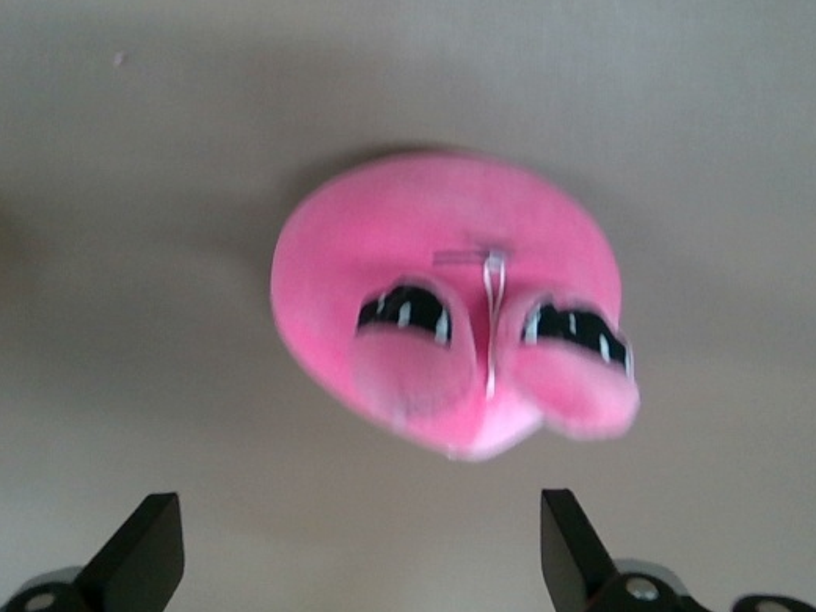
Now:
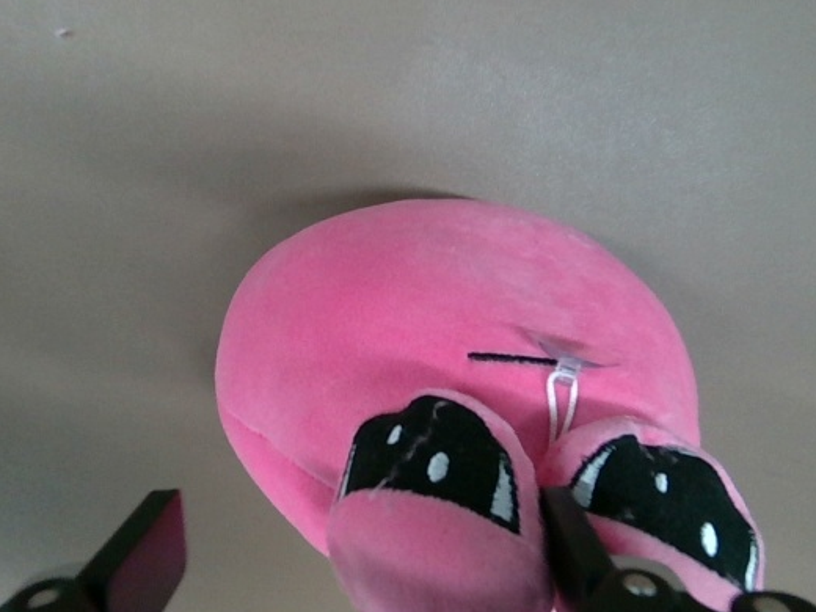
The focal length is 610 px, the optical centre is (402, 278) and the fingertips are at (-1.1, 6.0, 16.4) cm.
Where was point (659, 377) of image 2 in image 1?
[571, 260]
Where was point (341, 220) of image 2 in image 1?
[347, 176]
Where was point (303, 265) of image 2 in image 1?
[322, 211]
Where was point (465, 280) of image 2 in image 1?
[430, 210]
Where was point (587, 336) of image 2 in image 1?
[516, 238]
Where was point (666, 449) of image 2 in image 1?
[571, 303]
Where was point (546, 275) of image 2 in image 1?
[489, 202]
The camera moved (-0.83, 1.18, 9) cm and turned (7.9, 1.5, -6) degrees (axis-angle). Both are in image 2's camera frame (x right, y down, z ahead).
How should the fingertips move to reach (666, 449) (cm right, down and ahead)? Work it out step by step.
In image 1: (571, 303)
Lens distortion: small
Without the rotation = (571, 303) rotated by (-7.9, -1.5, 6) degrees = (549, 405)
Parallax in x = 549 - 666 = -117 px
Pixels from centre = 549 - 402 = 147 px
Depth = (focal length * move right - pixels from centre * move ahead) / parallax = (610 * (-0.83) - 147 * 9) / (-117) = (-506.3 - 1323) / (-117) = -1829.3 / (-117) = 15.6 cm
Right of the camera = (x - centre x) * depth / focal length = (666 - 402) * 15.6 / 610 = 6.8 cm
Down from the camera = (y - centre y) * depth / focal length = (449 - 278) * 15.6 / 610 = 4.4 cm
Offset = (right, down, depth) - fingertips = (6.8, 4.4, 15.6) - (-1.1, 6.0, 16.4) = (7.9, -1.6, -0.8) cm
Would closing now pinch that exact spot? no
